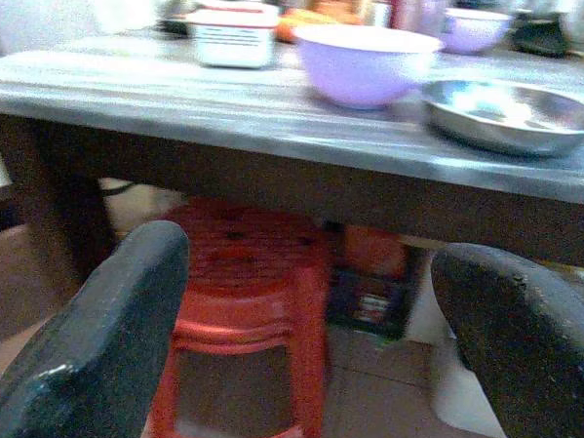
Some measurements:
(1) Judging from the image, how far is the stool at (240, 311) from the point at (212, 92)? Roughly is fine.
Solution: Approximately 28 centimeters.
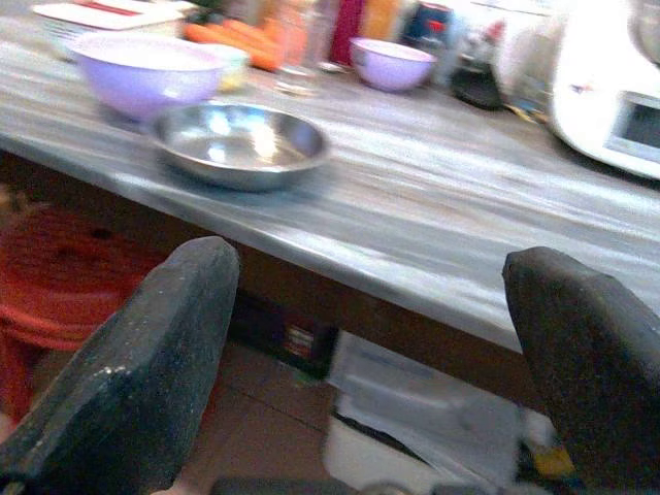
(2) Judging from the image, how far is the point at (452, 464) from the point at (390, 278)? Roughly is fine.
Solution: Approximately 56 centimeters.
